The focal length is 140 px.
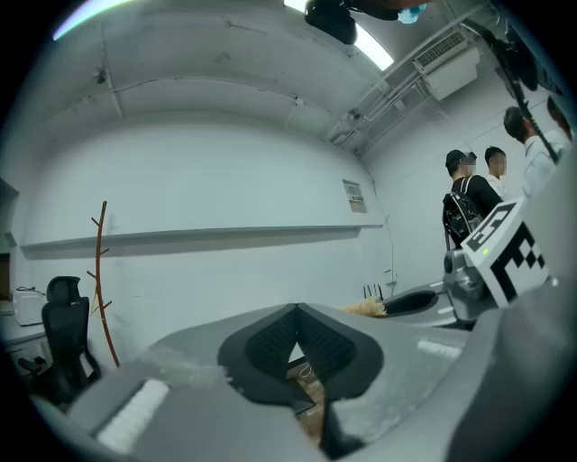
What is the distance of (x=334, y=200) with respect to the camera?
170.6cm

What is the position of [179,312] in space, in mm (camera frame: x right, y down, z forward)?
(-882, 638, 800)

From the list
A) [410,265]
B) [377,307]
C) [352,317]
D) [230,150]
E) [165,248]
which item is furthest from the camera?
[410,265]

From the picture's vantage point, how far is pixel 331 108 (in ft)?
5.08

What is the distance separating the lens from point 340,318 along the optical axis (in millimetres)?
73

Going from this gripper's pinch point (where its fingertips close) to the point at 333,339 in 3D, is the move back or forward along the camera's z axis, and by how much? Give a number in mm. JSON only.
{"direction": "back", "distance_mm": 46}

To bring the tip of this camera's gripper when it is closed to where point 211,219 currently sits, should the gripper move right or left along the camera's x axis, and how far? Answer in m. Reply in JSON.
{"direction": "left", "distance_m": 0.646}

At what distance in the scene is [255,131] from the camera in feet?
4.79

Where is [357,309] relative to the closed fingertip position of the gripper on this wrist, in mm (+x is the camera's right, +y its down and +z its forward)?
(67, 35, 25)

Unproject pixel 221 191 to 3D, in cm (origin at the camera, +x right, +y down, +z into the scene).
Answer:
(-61.3, -34.8, 108.1)

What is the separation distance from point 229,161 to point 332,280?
1.72 m

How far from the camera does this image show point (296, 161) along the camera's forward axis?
1.60 metres

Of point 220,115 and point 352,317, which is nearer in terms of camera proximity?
point 352,317

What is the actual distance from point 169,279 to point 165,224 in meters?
0.44

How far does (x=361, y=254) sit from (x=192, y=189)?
2.20m

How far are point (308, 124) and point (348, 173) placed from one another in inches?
40.23

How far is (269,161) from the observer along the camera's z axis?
1411 millimetres

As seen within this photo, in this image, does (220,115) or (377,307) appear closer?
(377,307)

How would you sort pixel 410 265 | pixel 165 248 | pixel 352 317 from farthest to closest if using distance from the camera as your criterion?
pixel 410 265 → pixel 165 248 → pixel 352 317

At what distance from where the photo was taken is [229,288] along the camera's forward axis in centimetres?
104.0

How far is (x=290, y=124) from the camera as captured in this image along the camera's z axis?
1.75 metres

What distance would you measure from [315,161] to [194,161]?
4.870 ft

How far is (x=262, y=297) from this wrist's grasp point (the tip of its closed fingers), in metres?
1.20

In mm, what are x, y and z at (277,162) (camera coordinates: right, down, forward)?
(-168, -789, 1455)

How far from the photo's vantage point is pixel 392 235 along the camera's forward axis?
80.25 inches

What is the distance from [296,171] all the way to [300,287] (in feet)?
4.28

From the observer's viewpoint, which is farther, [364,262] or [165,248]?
[364,262]
